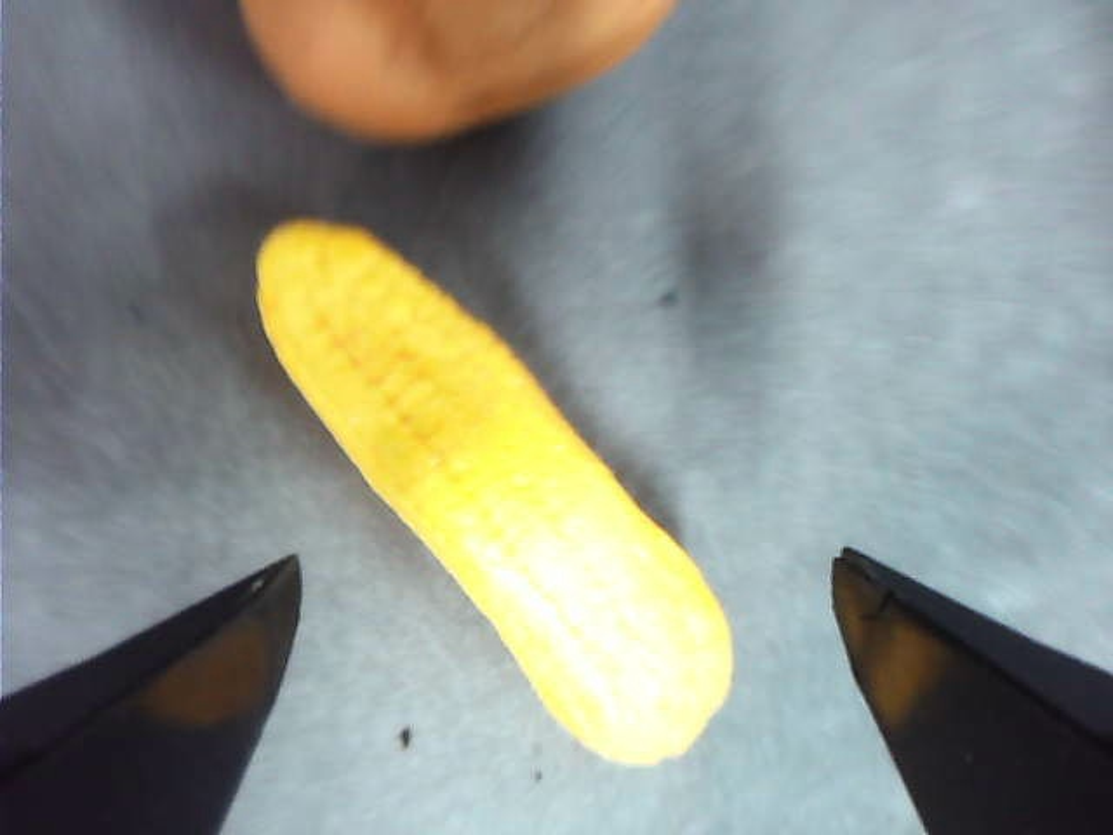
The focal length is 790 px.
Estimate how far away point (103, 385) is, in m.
0.17
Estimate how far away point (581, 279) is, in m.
0.20
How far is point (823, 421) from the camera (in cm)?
22.1
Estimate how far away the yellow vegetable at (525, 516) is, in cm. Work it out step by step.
Actual size: about 13.6 cm
Opposite edges: (292, 223), (698, 734)
Apparent size = sqrt((698 - 292)^2 + (734 - 223)^2) = 653 px
Distance = focal length * actual size / apparent size = 790 * 13.6 / 653 = 16.5 cm
